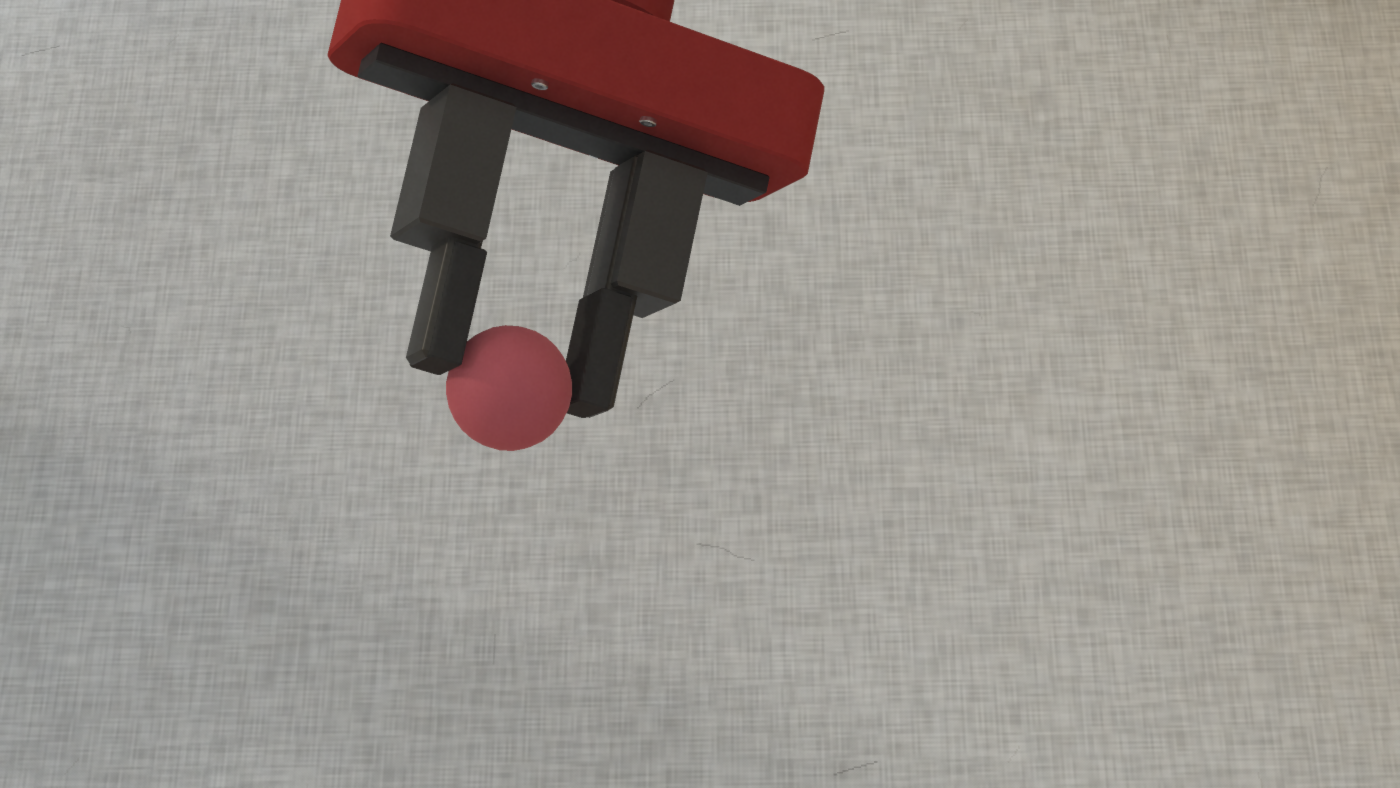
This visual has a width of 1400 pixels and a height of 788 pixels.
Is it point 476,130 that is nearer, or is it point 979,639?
point 476,130

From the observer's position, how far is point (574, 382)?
29.54 inches

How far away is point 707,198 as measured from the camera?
1008 millimetres

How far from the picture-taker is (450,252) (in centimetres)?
73.5

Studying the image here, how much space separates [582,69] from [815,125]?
7.6 cm

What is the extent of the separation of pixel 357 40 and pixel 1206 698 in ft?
1.21

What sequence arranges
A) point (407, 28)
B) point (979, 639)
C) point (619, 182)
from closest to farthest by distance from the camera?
1. point (407, 28)
2. point (619, 182)
3. point (979, 639)

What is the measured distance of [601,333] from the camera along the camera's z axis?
749 mm

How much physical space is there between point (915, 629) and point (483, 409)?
0.772 ft

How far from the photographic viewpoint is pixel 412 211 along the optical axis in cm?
73.6

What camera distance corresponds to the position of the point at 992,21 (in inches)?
41.38

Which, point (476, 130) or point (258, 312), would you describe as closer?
point (476, 130)

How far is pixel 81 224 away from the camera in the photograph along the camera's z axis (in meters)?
1.01

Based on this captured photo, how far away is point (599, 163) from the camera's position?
40.11 inches

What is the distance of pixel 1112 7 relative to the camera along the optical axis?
1.05 m

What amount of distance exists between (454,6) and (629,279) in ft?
0.30

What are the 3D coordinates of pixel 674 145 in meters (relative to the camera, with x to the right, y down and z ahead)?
(-0.007, -0.073, 0.768)

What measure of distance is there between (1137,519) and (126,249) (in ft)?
1.30

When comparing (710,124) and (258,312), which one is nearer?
(710,124)

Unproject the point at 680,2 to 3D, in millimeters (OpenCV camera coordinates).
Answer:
(-8, -159, 1061)

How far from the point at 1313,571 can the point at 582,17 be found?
1.132 feet

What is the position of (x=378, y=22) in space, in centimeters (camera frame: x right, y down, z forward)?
(-8.8, -10.2, 72.1)

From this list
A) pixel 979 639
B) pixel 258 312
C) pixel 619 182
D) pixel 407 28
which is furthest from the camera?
pixel 258 312
